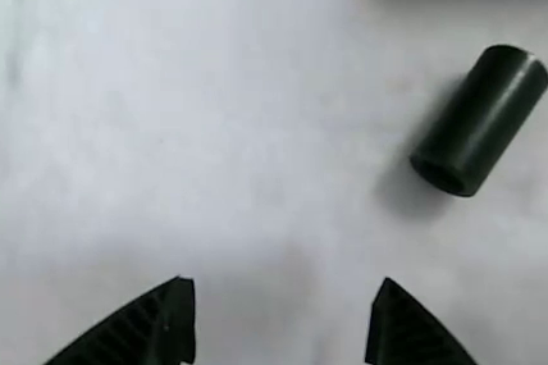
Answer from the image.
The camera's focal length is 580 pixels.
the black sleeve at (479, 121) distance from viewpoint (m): 0.136
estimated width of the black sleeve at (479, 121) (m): 0.017
